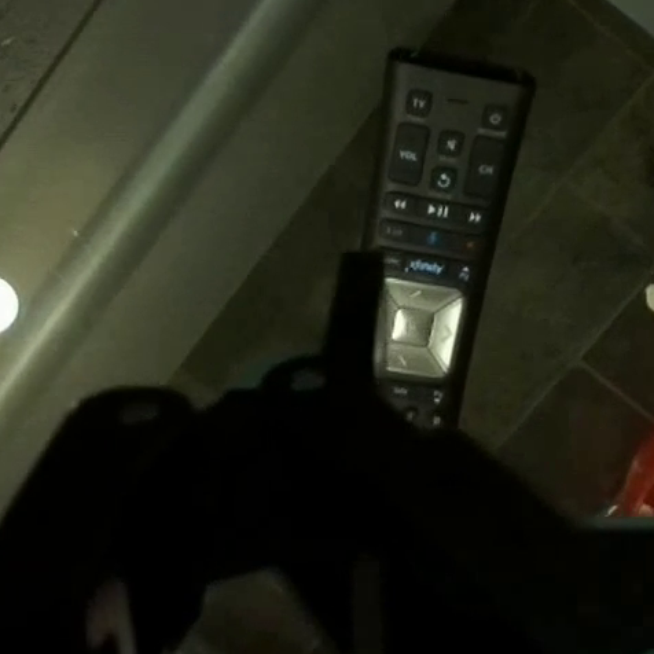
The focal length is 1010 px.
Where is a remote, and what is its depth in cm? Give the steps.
Location: (456, 102)
Edges: (368, 229), (493, 253)
Size in the image = √((493 − 368)² + (253 − 229)²) = 127 px
Physical size ≈ 4.5 cm
Distance from the camera = focal length × physical size ÷ size in the image = 1010 × 4.5 ÷ 127 = 35.8 cm
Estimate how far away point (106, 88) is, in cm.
36.9
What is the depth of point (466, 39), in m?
0.38
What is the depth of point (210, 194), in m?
0.39
